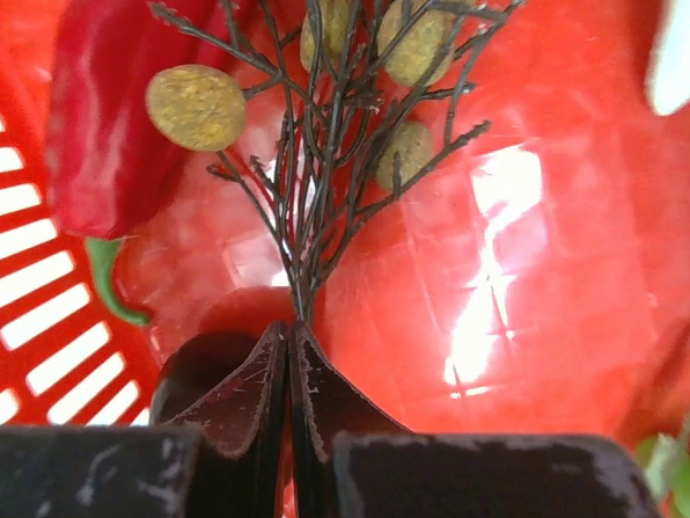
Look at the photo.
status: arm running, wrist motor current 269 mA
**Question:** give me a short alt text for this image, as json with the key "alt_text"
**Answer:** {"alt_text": "a dark gripper at a branching sprig with yellowish egg-shaped pieces, beside a red pepper in a shiny red basket"}

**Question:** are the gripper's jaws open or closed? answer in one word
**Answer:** closed

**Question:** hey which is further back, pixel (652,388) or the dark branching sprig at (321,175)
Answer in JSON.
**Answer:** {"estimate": "pixel (652,388)"}

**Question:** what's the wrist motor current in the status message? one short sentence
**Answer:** the wrist motor current is 269 mA.

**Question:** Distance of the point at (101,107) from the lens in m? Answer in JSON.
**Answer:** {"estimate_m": 0.144}

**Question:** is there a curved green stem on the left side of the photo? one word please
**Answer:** yes

